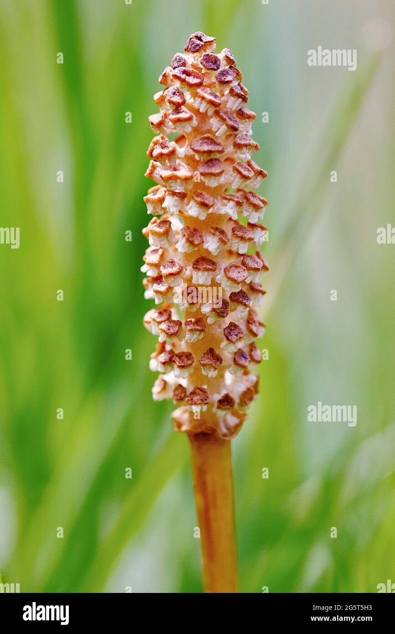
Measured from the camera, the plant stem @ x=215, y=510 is 3 inches away.
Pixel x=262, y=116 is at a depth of 3 inches.
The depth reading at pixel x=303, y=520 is 3 inches.
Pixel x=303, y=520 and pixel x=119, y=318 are 1 inch apart.
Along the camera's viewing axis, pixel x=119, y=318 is 3 inches out.
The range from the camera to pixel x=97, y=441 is 3 inches.
